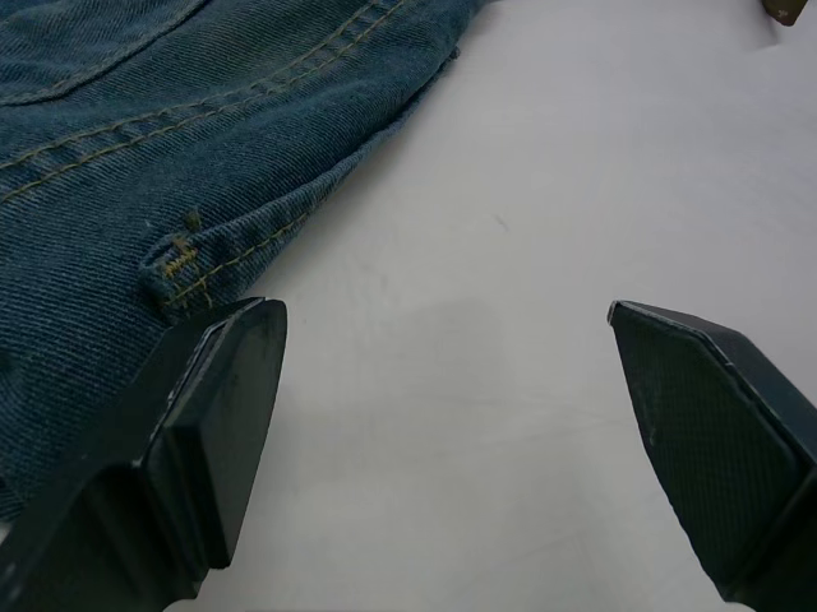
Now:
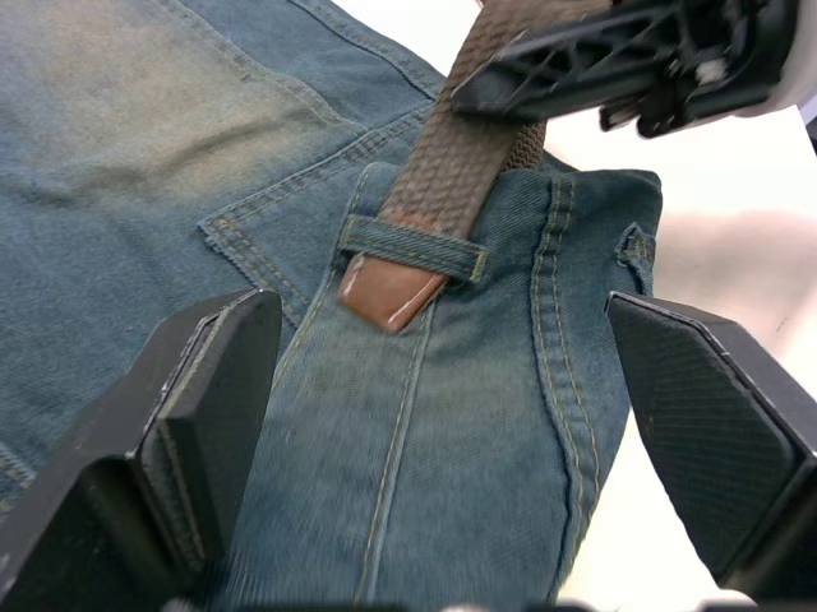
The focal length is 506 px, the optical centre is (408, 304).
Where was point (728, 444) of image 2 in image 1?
on the gripper
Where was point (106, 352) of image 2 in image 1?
out of view
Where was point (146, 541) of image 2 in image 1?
on the gripper
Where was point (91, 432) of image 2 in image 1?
on the gripper
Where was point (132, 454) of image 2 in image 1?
on the gripper
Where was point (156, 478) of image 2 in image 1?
on the gripper
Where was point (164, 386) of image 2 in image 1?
on the gripper
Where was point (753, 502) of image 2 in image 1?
on the gripper
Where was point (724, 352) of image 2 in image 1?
on the gripper
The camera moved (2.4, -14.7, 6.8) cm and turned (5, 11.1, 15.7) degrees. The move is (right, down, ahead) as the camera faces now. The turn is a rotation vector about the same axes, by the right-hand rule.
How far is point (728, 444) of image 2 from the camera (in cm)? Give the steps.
Match in image 1: it moves with the camera, so can't triangulate
Depth: about 6.7 cm
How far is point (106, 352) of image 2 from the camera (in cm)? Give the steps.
Match in image 1: out of view, so can't triangulate
Depth: about 15.7 cm
